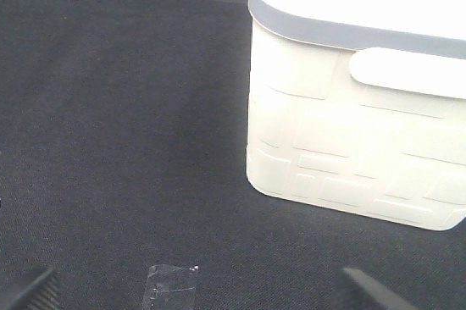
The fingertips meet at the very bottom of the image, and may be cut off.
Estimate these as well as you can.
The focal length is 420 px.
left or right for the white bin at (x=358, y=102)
right
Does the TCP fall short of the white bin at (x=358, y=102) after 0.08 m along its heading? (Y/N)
Y
